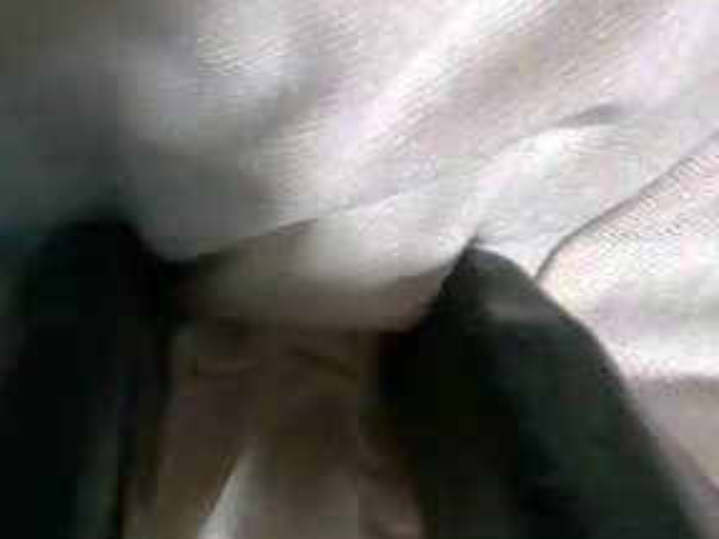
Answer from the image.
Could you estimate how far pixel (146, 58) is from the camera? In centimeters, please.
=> About 6.6 cm.
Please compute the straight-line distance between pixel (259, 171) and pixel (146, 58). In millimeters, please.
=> About 12 mm.
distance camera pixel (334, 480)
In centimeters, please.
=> About 9.9 cm.
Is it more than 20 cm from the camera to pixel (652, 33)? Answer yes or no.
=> No.
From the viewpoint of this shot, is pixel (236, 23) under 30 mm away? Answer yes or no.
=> No.
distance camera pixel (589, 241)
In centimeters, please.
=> About 9.7 cm.
